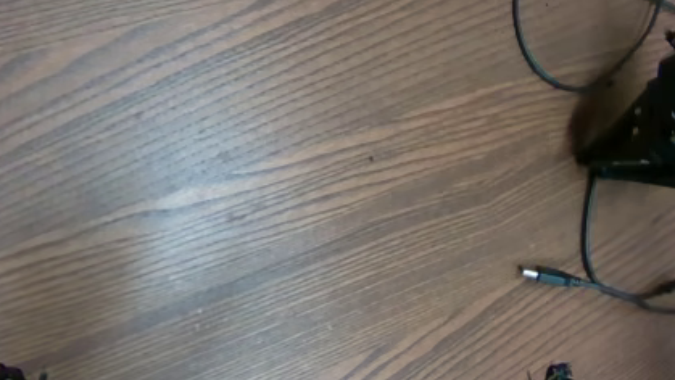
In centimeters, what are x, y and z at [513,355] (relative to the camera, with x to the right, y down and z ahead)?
(14.6, 13.9, 44.7)

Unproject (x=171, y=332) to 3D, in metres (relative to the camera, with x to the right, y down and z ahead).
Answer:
(-0.115, 0.099, 0.349)

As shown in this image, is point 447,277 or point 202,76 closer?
point 202,76

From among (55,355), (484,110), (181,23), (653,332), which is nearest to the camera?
(55,355)

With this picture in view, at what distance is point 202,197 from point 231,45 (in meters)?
0.114

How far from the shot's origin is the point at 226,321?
0.364 m

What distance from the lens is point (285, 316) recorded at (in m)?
0.380

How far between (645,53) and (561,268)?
9.07 inches

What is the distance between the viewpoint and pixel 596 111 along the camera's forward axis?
50.5cm

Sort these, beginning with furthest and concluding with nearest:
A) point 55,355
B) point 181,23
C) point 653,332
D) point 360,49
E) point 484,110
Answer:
point 653,332 > point 484,110 > point 360,49 > point 181,23 > point 55,355

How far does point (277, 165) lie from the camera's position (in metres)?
0.389

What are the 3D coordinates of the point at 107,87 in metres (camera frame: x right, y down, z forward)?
(-0.159, -0.071, 0.351)

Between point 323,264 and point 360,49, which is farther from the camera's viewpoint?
point 360,49

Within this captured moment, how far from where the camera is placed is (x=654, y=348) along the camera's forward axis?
19.79 inches

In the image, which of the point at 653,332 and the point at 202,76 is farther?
the point at 653,332

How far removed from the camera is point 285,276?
383 millimetres

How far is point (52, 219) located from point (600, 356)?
1.526 feet

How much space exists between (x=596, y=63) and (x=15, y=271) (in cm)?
51.5

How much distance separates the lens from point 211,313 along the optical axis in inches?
14.21

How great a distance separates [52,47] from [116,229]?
0.428 ft

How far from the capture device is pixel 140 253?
1.140ft

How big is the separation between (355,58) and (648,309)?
0.357 metres

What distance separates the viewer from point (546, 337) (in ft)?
1.512
